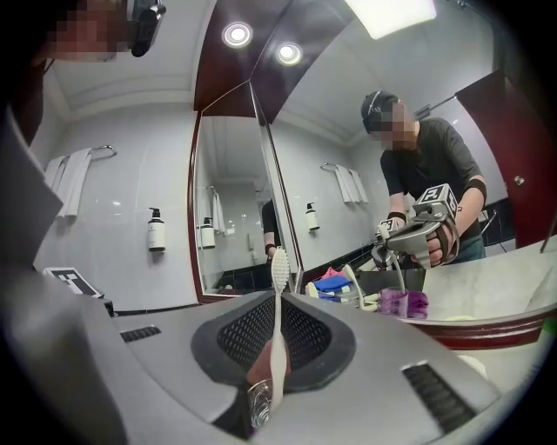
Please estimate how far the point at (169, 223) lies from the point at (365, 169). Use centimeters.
183.3 centimetres

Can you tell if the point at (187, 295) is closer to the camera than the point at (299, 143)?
yes

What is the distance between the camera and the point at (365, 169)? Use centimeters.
133.1 centimetres

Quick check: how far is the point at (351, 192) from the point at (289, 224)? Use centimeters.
74.9 centimetres

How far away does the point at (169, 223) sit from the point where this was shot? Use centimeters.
44.2 centimetres

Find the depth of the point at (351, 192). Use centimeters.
108.3 centimetres

